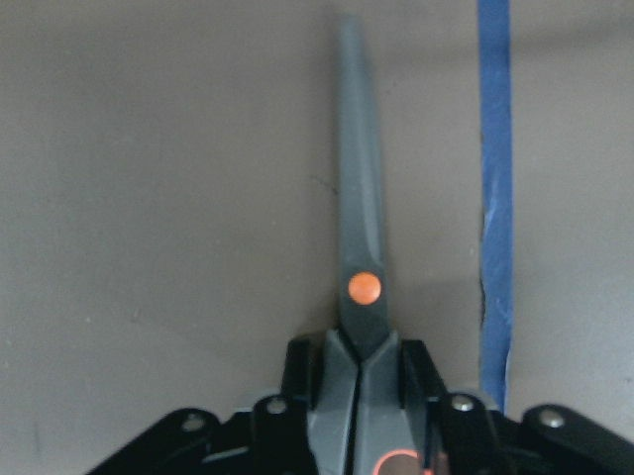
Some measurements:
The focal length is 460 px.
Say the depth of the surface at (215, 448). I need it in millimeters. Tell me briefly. Roughly 106 mm from the viewpoint.
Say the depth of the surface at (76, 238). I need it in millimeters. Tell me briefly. Roughly 145 mm from the viewpoint.
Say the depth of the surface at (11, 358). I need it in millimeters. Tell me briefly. Roughly 148 mm from the viewpoint.
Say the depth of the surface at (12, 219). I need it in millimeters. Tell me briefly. Roughly 143 mm from the viewpoint.
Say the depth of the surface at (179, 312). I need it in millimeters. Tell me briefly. Roughly 150 mm from the viewpoint.
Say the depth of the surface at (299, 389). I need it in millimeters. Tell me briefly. Roughly 127 mm from the viewpoint.
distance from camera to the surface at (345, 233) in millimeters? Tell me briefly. Approximately 147 mm.
